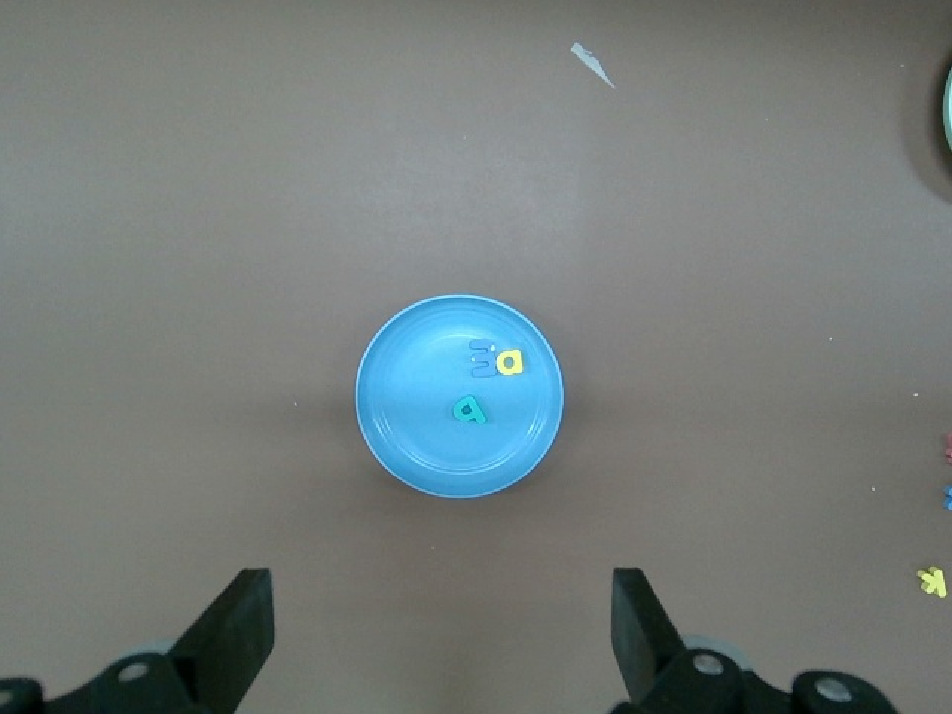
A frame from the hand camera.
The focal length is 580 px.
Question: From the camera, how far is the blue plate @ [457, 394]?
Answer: about 56.7 centimeters

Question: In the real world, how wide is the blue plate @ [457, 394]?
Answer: about 19.7 centimeters

